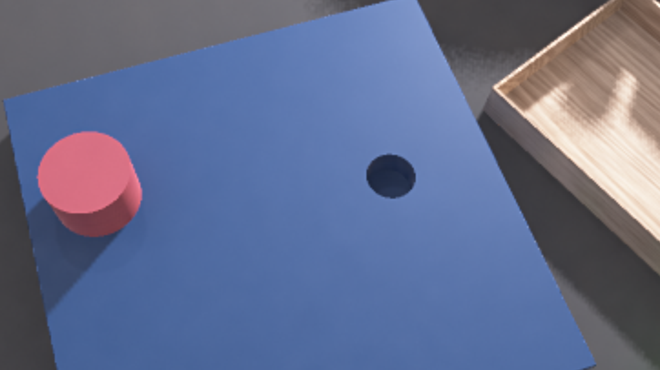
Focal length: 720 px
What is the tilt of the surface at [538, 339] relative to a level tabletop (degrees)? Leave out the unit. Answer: 0
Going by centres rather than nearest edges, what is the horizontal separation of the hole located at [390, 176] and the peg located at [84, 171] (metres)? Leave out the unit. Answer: 0.13
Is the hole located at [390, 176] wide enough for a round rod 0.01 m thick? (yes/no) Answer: Yes.
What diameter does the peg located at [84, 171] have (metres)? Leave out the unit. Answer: 0.04
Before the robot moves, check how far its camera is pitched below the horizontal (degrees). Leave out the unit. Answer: 63
